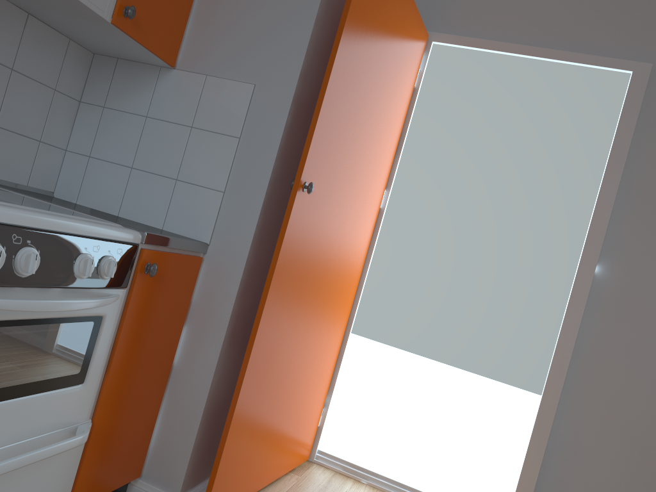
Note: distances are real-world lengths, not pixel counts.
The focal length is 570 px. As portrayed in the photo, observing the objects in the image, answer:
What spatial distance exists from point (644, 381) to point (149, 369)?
1905 mm

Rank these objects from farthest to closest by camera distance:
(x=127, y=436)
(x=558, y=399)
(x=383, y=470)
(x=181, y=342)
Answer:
(x=383, y=470)
(x=558, y=399)
(x=181, y=342)
(x=127, y=436)

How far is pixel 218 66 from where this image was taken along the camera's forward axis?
76.0 inches

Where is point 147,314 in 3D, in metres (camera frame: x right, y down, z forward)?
(-0.47, 0.22, 1.64)

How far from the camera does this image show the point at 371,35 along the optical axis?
6.58ft

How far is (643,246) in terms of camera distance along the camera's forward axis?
231 cm

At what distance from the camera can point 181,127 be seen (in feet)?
6.39

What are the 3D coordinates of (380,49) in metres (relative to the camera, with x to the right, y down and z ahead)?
(0.26, -0.71, 2.12)

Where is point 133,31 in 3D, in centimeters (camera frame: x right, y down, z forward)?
(-54, -64, 174)

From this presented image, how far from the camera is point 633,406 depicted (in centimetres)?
227

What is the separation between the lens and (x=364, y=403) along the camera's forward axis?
8.45 metres

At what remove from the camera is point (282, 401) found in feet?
6.94

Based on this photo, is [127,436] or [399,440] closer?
[127,436]

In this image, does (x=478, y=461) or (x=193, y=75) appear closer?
(x=193, y=75)

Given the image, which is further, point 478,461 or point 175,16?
point 478,461

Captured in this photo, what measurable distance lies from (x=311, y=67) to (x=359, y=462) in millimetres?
4994

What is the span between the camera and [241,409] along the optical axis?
1.82 metres

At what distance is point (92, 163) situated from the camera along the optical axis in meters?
2.04

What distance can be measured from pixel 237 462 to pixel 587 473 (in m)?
1.43

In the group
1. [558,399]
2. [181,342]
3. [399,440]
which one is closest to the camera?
[181,342]

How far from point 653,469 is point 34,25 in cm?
277

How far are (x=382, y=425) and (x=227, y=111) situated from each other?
6485 mm

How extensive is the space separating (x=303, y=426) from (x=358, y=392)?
692 cm
